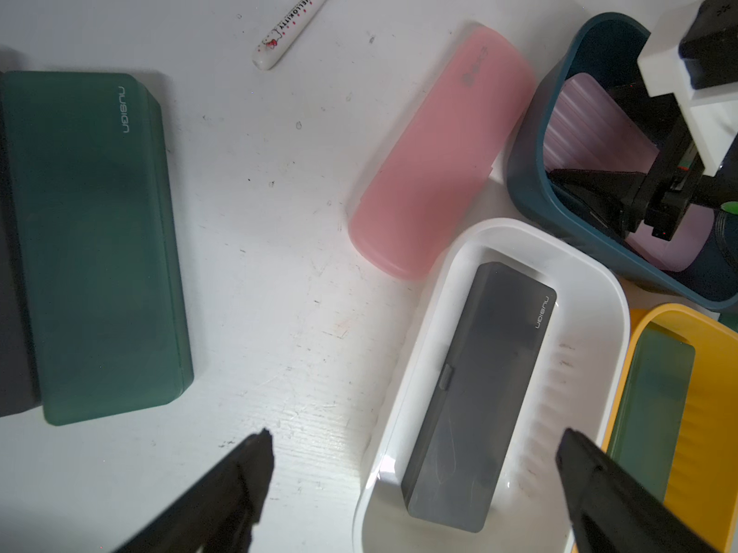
the black case width estimate:
0.073 m
the white pen observed depth:
0.231 m
